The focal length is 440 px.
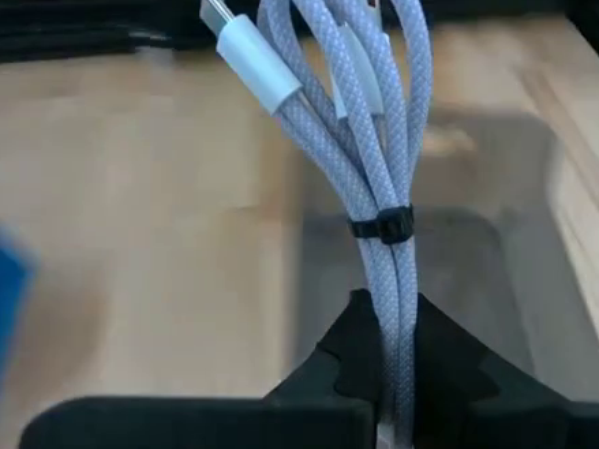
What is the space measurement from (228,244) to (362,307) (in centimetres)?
20.5

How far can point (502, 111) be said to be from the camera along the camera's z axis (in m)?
0.339

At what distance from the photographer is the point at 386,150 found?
0.081m

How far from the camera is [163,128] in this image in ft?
1.169

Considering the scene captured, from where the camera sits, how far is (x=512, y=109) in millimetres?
339

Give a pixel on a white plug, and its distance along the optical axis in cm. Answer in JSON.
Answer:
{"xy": [244, 53], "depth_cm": 8.0}

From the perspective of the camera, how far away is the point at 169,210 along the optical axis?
12.17 inches

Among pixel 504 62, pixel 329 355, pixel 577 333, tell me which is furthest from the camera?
pixel 504 62

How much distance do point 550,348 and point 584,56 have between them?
0.286 metres

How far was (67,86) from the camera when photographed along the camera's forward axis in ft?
1.297

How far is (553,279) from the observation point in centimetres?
25.3

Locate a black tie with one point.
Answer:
[385,225]

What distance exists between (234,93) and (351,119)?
1.039 ft

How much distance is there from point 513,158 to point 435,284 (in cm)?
12.4

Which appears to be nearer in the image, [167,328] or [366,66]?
[366,66]

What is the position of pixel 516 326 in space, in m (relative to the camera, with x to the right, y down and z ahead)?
(0.124, 0.059, 0.239)

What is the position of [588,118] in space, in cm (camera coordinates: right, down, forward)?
(23.0, -8.5, 32.7)

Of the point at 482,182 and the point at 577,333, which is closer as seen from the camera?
the point at 577,333

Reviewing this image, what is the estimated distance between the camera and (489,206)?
0.288m
